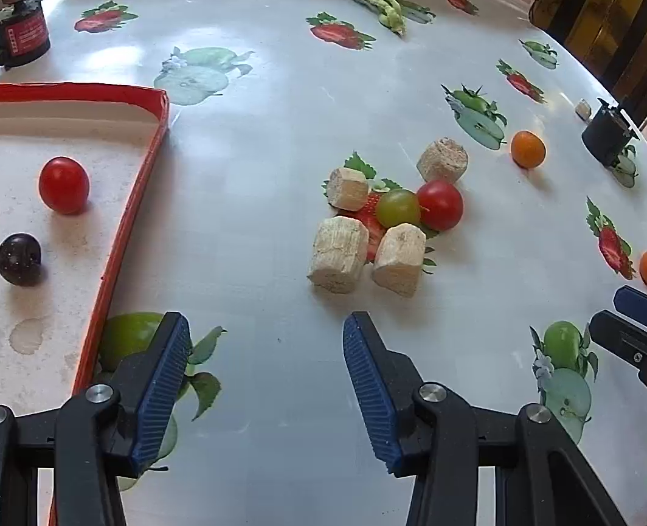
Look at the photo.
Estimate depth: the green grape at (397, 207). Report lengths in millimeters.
~218 millimeters.
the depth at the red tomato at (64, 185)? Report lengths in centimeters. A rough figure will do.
~16 centimeters.
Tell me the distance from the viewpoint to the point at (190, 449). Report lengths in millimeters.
~146 millimeters.
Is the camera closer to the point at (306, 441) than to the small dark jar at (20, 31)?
Yes.
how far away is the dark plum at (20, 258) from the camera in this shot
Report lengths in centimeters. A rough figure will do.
~14 centimeters.
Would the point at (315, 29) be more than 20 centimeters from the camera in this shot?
Yes.
